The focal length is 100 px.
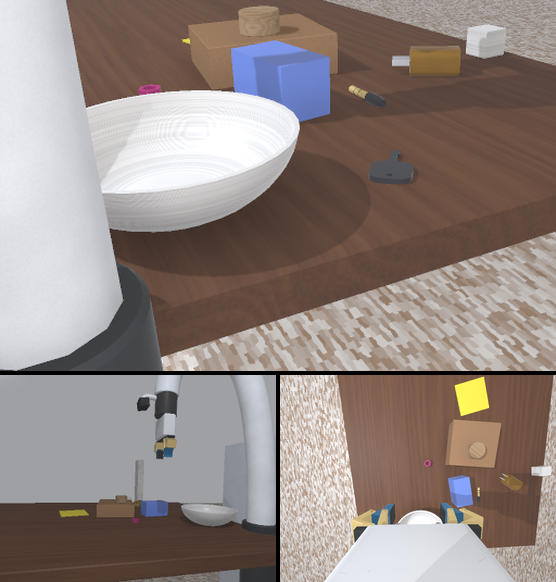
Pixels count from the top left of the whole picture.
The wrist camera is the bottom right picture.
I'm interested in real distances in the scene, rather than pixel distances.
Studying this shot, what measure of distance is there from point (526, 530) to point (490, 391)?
47.9 centimetres

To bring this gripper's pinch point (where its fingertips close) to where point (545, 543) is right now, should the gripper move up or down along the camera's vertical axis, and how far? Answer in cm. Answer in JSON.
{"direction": "down", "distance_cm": 70.4}

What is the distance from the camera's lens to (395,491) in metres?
0.33

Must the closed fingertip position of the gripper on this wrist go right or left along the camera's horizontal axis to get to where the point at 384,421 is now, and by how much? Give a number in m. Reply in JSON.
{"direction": "left", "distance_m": 0.102}

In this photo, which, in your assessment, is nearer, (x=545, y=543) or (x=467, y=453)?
(x=467, y=453)

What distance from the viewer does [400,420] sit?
0.30 metres

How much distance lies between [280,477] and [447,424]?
5.378ft

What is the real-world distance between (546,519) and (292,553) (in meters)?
2.85

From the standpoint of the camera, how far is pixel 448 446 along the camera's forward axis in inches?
11.40

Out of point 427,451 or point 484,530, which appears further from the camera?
point 484,530

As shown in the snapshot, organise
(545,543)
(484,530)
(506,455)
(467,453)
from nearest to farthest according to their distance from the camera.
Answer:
(467,453), (506,455), (484,530), (545,543)

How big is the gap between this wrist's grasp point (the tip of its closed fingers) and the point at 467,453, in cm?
21.5

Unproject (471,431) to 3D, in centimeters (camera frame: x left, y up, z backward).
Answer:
(-14.3, 12.6, -26.5)

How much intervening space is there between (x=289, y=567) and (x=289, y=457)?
1.26 meters

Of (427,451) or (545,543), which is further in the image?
(545,543)

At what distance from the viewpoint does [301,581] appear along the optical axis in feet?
3.78

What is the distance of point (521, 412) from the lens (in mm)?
299

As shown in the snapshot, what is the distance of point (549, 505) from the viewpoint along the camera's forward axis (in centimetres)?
106.2

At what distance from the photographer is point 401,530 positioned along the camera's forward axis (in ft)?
0.23

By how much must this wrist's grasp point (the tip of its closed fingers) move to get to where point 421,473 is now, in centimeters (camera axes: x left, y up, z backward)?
(-1.2, 6.1, -18.3)

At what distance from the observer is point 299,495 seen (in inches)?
40.14

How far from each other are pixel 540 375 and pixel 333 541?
182.5 cm

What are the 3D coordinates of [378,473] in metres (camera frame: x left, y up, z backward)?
(0.128, 0.017, -0.318)

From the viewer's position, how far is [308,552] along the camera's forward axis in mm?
1105

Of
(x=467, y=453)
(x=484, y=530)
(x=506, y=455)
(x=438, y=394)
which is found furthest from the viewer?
(x=484, y=530)

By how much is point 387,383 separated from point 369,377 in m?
0.05

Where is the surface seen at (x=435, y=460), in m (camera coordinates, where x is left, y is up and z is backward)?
(-0.058, 0.058, -0.315)
